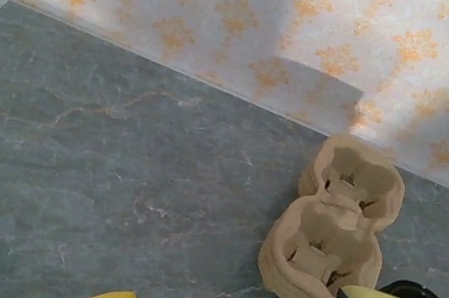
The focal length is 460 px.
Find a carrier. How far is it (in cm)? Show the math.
Location: (332, 229)
Edge pixels: (290, 204), (382, 257)
Apparent size = √((382 - 290)² + (257 - 204)²) = 106 px
Actual size ≈ 10.4 cm
Depth = focal length × actual size / apparent size = 460 × 10.4 / 106 = 45.1 cm
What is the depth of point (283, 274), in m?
0.408
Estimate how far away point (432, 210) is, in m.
0.632
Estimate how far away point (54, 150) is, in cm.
49.3
